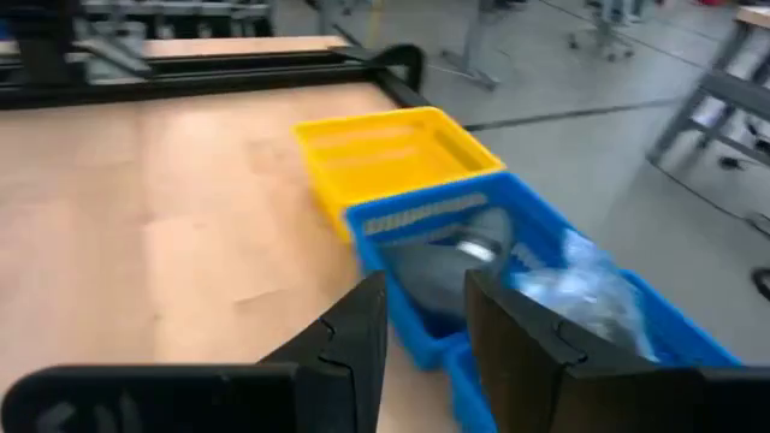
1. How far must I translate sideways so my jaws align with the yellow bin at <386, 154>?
left 1.1 cm
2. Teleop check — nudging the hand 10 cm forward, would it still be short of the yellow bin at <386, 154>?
yes
